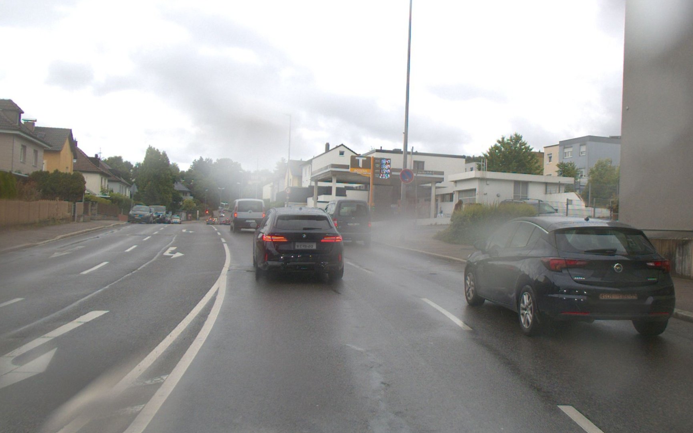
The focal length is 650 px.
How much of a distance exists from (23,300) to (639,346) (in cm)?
879

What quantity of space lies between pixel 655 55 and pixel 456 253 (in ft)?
26.9

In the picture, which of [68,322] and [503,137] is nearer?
[68,322]

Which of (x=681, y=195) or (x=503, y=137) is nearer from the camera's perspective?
(x=681, y=195)

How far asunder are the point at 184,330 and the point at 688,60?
1341 centimetres

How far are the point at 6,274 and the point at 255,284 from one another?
5.32 meters

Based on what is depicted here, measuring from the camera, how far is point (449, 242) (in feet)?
87.7

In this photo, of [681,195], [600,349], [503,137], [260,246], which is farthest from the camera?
[503,137]

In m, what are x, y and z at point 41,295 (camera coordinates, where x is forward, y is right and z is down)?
(10.43, -4.83, 1.19)

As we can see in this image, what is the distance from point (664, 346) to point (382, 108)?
2065 centimetres

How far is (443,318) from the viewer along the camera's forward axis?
29.8 feet

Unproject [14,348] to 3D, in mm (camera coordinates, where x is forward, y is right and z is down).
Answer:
(6904, -3472, 1317)

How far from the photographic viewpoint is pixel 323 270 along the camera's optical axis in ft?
42.6

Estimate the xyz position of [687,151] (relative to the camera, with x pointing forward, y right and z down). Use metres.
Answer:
(15.15, 8.11, -1.48)

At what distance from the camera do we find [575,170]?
209ft

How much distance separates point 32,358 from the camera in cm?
651

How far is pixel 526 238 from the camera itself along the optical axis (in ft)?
28.4

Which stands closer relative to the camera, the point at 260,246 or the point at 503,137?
the point at 260,246

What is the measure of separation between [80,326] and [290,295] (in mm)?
5080

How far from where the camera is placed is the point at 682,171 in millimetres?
15281

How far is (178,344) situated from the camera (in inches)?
286

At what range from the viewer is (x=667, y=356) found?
277 inches

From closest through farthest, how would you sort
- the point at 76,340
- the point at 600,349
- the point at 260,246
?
the point at 600,349 → the point at 76,340 → the point at 260,246
